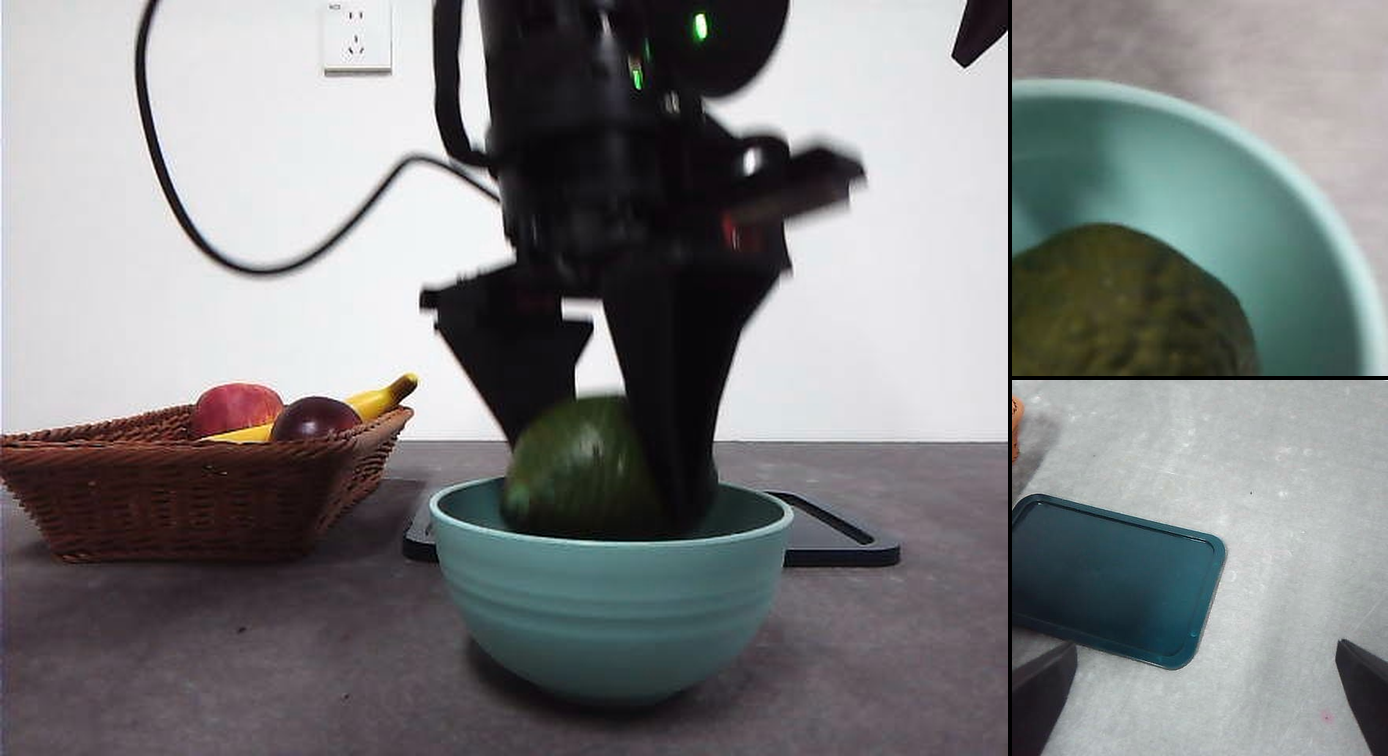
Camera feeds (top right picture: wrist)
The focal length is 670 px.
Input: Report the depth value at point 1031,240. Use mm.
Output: Estimated at 163 mm.
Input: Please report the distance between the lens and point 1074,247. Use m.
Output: Roughly 0.09 m from the viewpoint.
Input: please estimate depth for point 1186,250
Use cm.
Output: That's 17 cm.
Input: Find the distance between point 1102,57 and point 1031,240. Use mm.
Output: It's about 48 mm.
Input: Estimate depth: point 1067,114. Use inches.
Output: 6 in from the camera.
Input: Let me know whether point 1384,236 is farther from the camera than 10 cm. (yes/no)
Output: Yes
